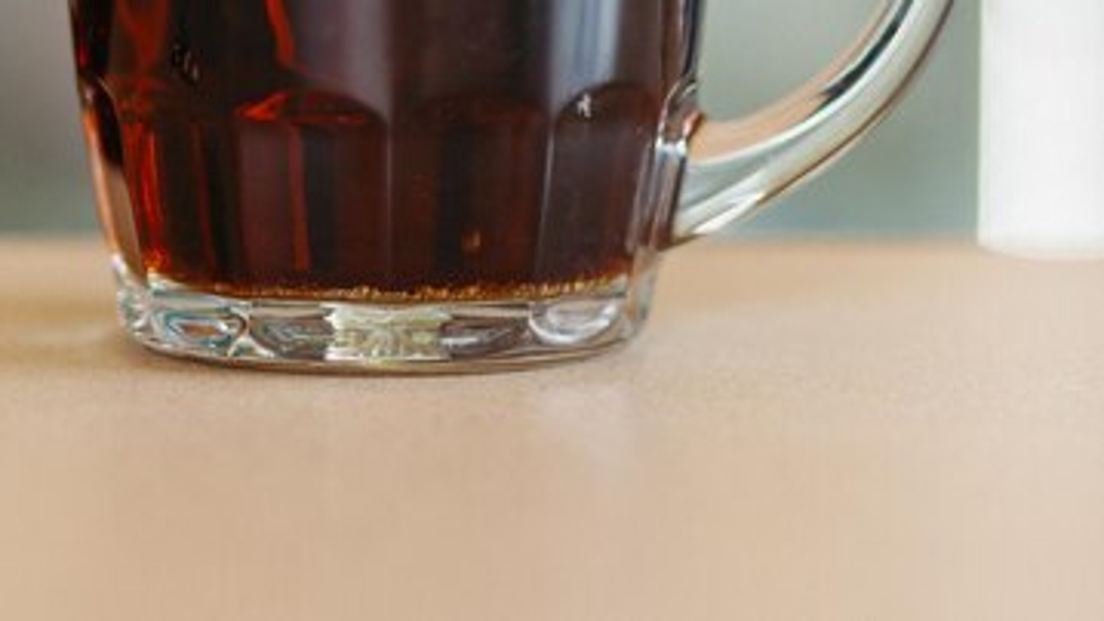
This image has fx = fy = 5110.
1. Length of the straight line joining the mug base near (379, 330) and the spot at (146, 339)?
approx. 3.8 centimetres
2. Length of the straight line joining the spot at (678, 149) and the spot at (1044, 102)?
approx. 14.5 centimetres
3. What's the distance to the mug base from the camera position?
approx. 69.2 centimetres
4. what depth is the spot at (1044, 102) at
approx. 84.6 centimetres
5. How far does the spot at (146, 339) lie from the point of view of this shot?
approx. 71.2 centimetres
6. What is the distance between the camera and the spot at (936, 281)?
approx. 76.1 centimetres
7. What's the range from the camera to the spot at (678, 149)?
approx. 71.7 centimetres
